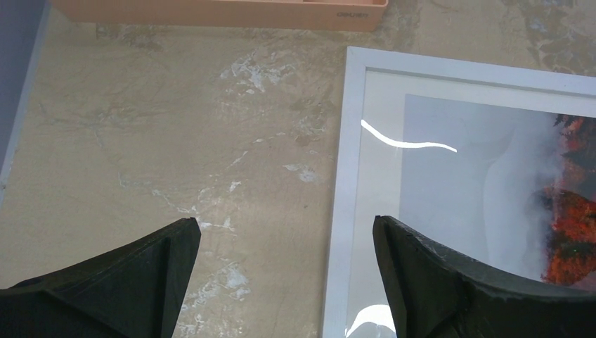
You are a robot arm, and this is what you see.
**How far does the camera sit from the surface at [217, 39]? Round it. Answer in a sentence.**
Seen from the camera, the surface at [217, 39] lies at a depth of 13 in.

**i need the depth for the surface at [72, 229]
Round it. Answer in a sentence.**
The distance from the camera to the surface at [72, 229] is 11 in.

**depth check: the surface at [424, 289] beyond the surface at [264, 186]? Reply YES or NO.**
NO.

**How far away does the surface at [309, 311] sit from the point where this was shot? Round it. Answer in a sentence.**
The camera is separated from the surface at [309, 311] by 11 in.

**For this image, determine the depth of the surface at [247, 211]. Round it. Answer in a sentence.**
The depth at the surface at [247, 211] is 12 in.

